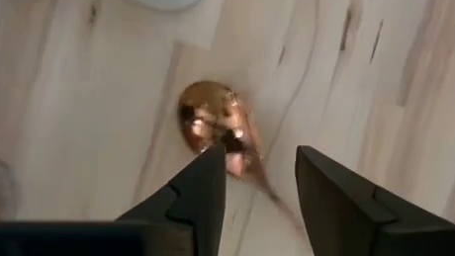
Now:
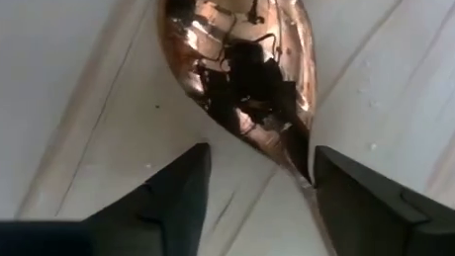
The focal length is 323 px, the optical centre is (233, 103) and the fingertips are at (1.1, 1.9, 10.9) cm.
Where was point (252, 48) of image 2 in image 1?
[228, 129]
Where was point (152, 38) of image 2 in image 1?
[175, 131]
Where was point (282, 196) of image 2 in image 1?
[265, 209]
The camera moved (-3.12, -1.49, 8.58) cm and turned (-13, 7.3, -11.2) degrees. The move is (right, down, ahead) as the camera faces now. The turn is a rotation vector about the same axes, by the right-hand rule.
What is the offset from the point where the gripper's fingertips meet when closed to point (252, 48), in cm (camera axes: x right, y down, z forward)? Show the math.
Match in image 1: (228, 129)
Lens distortion: small
With the camera's turn undone = (228, 129) rotated by (13, -7.3, 11.2) degrees = (189, 50)
Shift in x = 189 - 252 = -63 px
Pixels from centre = 189 - 233 = -44 px
Depth = (focal length · move right - pixels from centre · move ahead) / shift = (323 · (-3.12) - (-44) · 8.58) / (-63) = (-1007.76 - (-377.52)) / (-63) = -630.24 / (-63) = 10.0 cm
Right of the camera = (x - centre x) · depth / focal length = (252 - 233) · 10.0 / 323 = 0.6 cm
Down from the camera = (y - centre y) · depth / focal length = (48 - 103) · 10.0 / 323 = -1.7 cm
Offset = (right, down, depth) - fingertips = (0.6, -1.7, 10.0) - (1.1, 1.9, 10.9) = (-0.5, -3.6, -0.9) cm
If I closed now, would that point be between the fingertips? no
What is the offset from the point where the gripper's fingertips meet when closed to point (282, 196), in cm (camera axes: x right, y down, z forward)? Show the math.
Match in image 1: (265, 209)
Lens distortion: small
With the camera's turn undone = (265, 209) rotated by (13, -7.3, 11.2) degrees = (210, 133)
Shift in x = 210 - 282 = -72 px
Pixels from centre = 210 - 233 = -23 px
Depth = (focal length · move right - pixels from centre · move ahead) / shift = (323 · (-3.12) - (-23) · 8.58) / (-72) = (-1007.76 - (-197.34)) / (-72) = -810.42 / (-72) = 11.3 cm
Right of the camera = (x - centre x) · depth / focal length = (282 - 233) · 11.3 / 323 = 1.7 cm
Down from the camera = (y - centre y) · depth / focal length = (196 - 103) · 11.3 / 323 = 3.3 cm
Offset = (right, down, depth) - fingertips = (1.7, 3.3, 11.3) - (1.1, 1.9, 10.9) = (0.6, 1.4, 0.4) cm
If I closed now, would that point be between the fingertips? maybe
